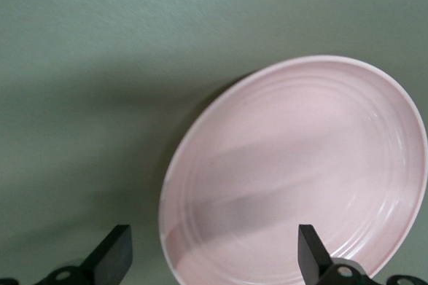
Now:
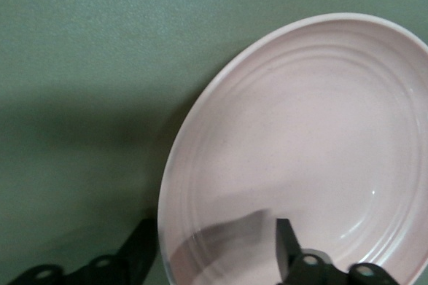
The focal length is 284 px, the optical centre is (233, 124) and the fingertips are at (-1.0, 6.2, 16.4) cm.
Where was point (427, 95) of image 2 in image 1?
[396, 117]
